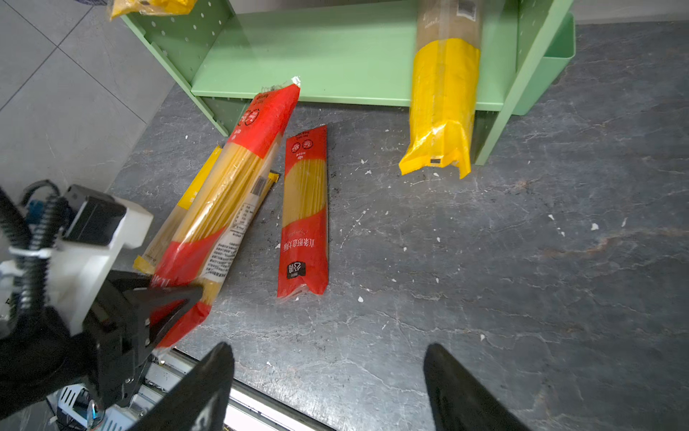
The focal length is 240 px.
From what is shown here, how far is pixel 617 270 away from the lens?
299 mm

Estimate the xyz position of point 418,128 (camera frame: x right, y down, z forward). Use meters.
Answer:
(0.090, -0.084, 0.249)

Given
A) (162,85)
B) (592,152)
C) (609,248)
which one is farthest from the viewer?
(162,85)

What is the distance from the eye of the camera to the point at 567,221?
0.331 meters

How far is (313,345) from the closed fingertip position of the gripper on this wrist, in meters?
0.280

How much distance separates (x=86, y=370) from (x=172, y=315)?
0.228ft

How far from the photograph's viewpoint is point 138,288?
0.231 metres

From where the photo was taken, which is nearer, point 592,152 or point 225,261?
point 225,261

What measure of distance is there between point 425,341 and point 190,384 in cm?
31.5

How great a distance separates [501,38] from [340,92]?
21.3 centimetres

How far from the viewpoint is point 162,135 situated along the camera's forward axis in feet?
1.965

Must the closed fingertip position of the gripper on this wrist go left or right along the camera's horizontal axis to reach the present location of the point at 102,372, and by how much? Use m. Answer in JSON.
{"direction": "left", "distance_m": 0.163}

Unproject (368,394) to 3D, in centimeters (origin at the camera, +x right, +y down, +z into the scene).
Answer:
(4.7, 21.3, 31.0)

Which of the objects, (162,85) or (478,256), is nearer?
(478,256)

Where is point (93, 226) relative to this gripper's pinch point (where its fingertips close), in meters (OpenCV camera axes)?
(-0.165, -0.043, 0.072)

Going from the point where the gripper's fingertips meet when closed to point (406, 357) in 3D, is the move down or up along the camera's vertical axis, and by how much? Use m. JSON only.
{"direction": "down", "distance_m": 0.122}

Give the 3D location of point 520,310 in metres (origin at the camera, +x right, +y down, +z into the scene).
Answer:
(0.239, 0.112, 0.306)

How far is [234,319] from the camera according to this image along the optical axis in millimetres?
386

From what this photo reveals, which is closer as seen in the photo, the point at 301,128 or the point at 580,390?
the point at 580,390

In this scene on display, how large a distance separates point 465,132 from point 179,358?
0.491 m

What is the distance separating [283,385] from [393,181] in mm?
333

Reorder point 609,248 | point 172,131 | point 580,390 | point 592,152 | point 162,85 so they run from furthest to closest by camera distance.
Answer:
point 162,85, point 172,131, point 592,152, point 609,248, point 580,390

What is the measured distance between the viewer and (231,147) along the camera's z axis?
262mm

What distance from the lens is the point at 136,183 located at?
0.557 m

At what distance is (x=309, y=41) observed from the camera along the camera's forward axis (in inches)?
15.22

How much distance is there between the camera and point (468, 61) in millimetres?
267

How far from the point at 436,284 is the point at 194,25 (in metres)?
0.552
